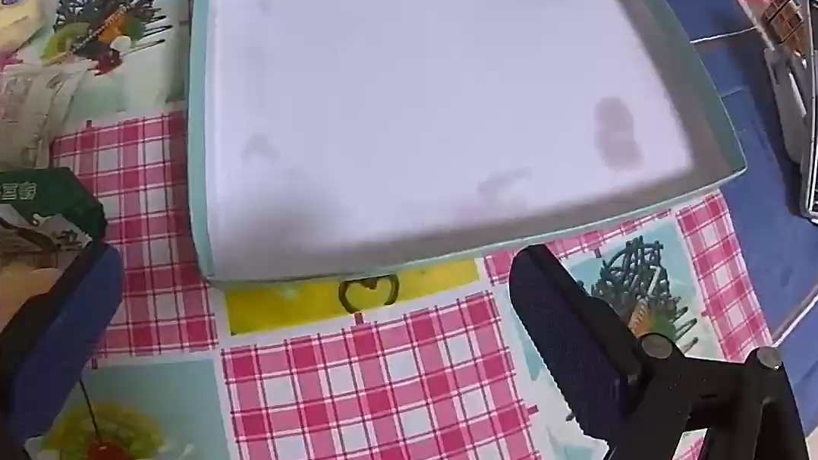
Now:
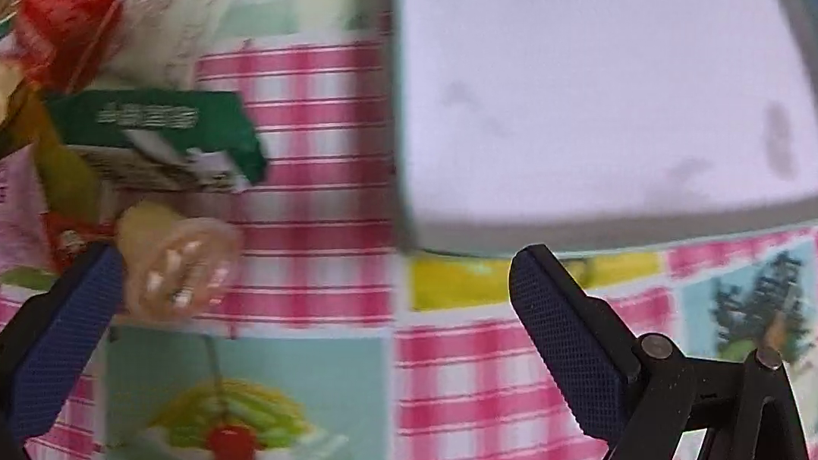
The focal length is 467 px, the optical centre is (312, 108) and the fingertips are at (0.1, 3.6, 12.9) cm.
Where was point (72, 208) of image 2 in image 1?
out of view
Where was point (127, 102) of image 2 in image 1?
out of view
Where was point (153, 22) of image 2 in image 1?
[13, 113]
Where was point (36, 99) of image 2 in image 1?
out of view
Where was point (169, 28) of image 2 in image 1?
[25, 117]
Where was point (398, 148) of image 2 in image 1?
[192, 202]
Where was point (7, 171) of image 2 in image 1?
out of view
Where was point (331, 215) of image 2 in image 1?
[160, 260]
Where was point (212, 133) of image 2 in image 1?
[49, 201]
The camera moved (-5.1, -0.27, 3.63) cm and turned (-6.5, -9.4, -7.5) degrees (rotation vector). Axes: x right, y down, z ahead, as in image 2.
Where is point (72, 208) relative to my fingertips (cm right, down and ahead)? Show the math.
Same point in image 1: out of view, so can't triangulate
Depth ≈ 18.9 cm
Right of the camera ≈ -10.9 cm
Down from the camera ≈ 4.6 cm
From the fingertips = (right, down, depth) - fingertips = (-10.9, 4.6, 18.9) - (0.1, 3.6, 12.9) = (-11.0, 1.0, 6.0) cm
Between the fingers? no
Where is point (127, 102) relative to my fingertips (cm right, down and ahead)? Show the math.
Same point in image 1: out of view, so can't triangulate
Depth ≈ 16.2 cm
Right of the camera ≈ -6.8 cm
Down from the camera ≈ -0.2 cm
From the fingertips = (right, down, depth) - fingertips = (-6.8, -0.2, 16.2) - (0.1, 3.6, 12.9) = (-6.9, -3.8, 3.3) cm
Between the fingers? no
